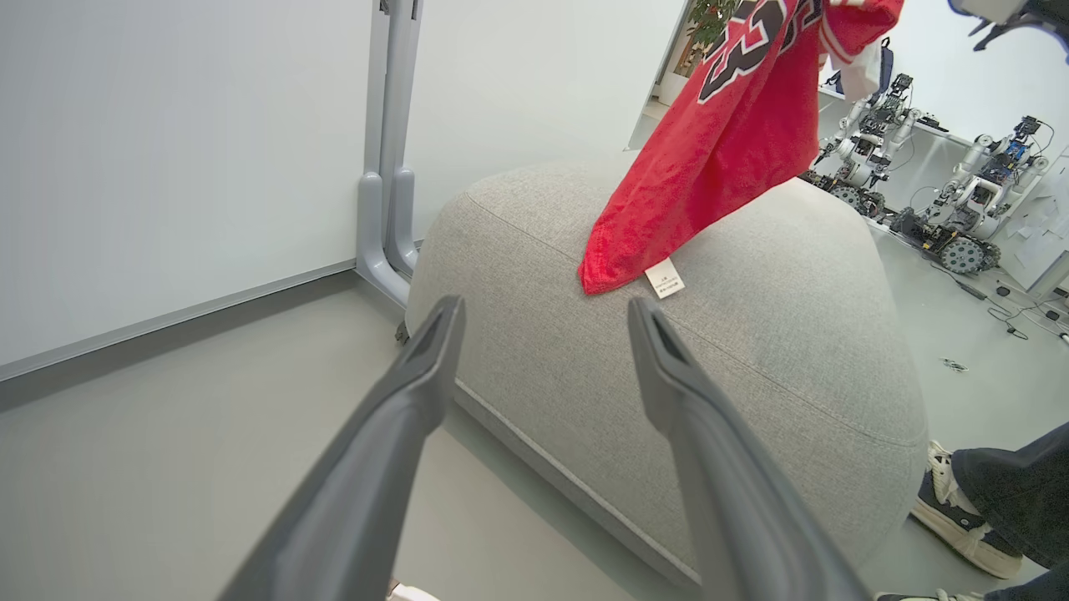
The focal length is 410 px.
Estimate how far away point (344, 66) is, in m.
0.552
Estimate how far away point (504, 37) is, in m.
0.729
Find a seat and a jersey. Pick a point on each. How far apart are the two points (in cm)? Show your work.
Seat: pixel (545, 310), depth ≈ 41.8 cm
Jersey: pixel (718, 150), depth ≈ 34.1 cm
Offset in the image plane ≈ 19.7 cm
Depth offset = 41.8 - 34.1 = 7.7 cm
Distance = sqrt(offset in the image plane^2 + depth offset^2) = sqrt(19.7^2 + 7.7^2) = 21.2 cm
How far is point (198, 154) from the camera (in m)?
0.472
